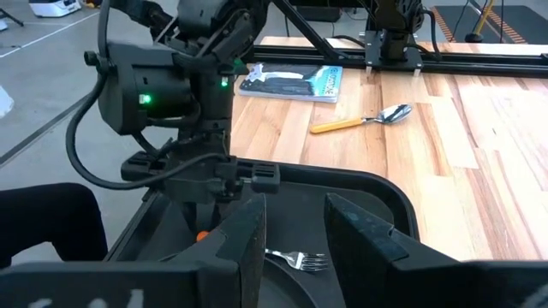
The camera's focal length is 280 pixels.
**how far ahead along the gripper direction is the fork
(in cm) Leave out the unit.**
16.8

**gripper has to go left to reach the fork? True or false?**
false

